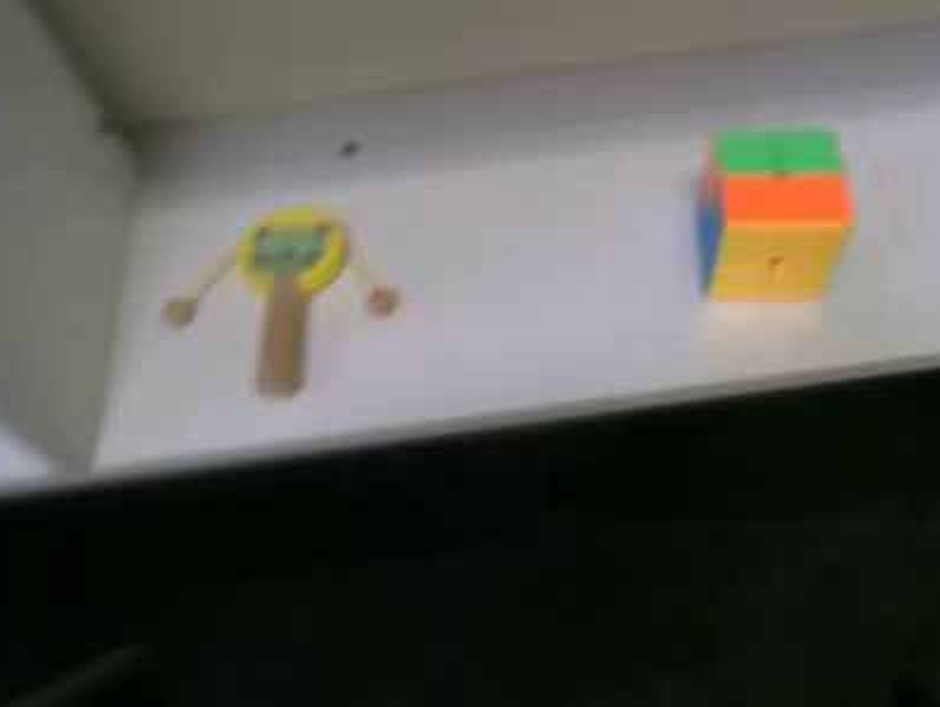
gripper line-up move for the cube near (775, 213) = 9 centimeters right; 1 centimeter up
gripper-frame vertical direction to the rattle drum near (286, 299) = down
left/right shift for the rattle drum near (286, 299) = 12 centimeters left
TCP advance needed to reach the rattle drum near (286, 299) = 26 centimeters
